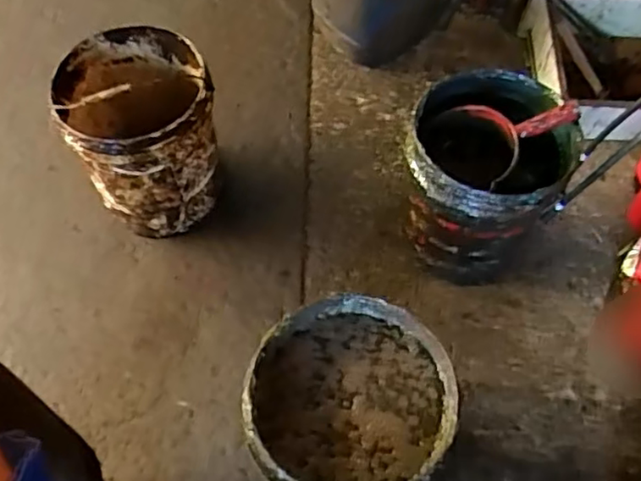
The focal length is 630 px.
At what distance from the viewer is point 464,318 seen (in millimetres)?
1393

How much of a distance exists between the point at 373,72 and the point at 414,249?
2.108 ft

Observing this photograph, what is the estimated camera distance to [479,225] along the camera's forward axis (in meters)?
1.185

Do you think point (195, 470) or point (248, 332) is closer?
point (195, 470)

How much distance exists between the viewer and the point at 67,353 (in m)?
1.341

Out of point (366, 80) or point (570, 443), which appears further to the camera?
point (366, 80)

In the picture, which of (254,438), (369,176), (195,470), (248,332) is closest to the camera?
(254,438)

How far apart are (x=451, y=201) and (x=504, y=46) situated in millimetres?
850

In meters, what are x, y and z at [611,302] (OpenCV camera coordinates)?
(0.655, 0.140, 1.426)

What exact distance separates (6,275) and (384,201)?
90.4 centimetres

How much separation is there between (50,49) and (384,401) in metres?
1.544

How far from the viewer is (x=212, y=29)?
6.045 ft

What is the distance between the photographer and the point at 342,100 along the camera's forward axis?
1750 mm

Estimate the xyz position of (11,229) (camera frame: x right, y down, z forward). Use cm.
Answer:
(-75.3, -2.8, 154.3)

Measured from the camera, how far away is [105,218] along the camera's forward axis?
4.987ft

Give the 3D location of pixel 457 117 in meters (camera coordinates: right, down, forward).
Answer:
(0.268, -0.240, 1.237)

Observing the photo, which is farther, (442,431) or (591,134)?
(591,134)

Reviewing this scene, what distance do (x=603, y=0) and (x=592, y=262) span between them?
75.4cm

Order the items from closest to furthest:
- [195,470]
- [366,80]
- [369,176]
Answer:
1. [195,470]
2. [369,176]
3. [366,80]

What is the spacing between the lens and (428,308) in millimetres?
1401

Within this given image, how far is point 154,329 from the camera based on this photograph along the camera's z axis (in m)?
1.382

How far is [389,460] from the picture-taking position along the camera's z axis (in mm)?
908

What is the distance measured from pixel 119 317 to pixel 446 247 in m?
0.726
